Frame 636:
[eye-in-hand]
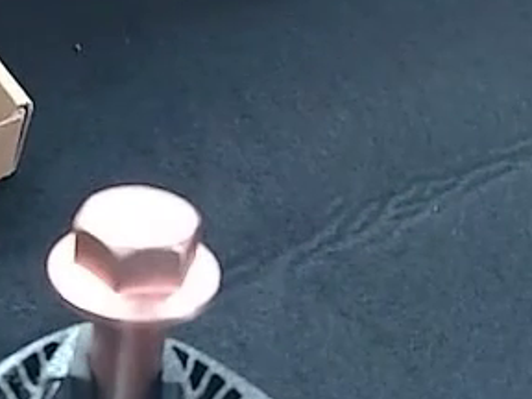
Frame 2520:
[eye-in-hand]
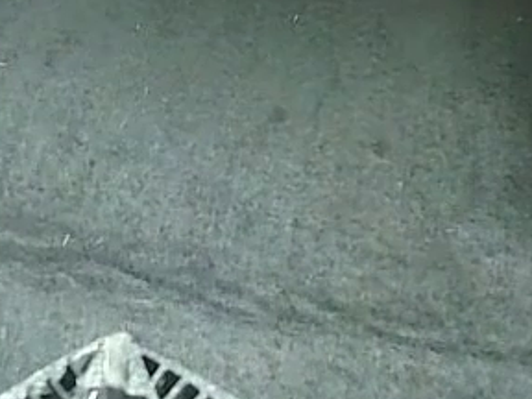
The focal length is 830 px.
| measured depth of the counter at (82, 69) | 22 cm. |
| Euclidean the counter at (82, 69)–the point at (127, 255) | 6 cm. |
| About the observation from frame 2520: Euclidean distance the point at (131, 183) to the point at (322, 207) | 5 cm. |
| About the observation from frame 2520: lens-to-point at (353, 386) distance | 19 cm. |
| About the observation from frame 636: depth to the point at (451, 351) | 36 cm. |
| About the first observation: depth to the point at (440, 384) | 35 cm. |
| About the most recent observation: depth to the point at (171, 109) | 22 cm. |
